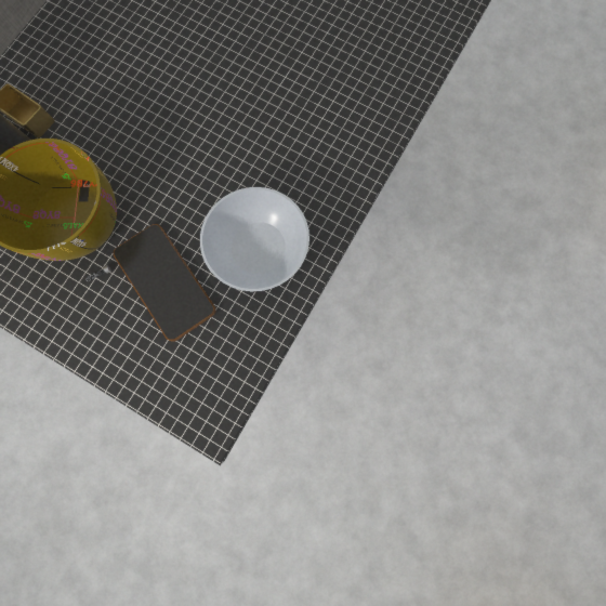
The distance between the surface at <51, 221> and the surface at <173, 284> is 192 mm.
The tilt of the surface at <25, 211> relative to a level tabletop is 65 degrees.
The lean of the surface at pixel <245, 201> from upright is 32 degrees.
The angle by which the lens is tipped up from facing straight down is 10 degrees.
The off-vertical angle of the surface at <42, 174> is 18 degrees.
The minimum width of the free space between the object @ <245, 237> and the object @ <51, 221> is 115 mm.
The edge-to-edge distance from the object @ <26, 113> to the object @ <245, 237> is 282 mm.
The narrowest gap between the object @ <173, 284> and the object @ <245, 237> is 35 mm.
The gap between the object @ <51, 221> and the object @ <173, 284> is 15 mm.
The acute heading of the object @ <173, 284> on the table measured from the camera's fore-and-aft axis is 33 degrees.
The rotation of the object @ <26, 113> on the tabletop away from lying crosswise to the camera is 35 degrees.
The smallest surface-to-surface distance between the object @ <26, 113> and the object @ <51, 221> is 66 mm.
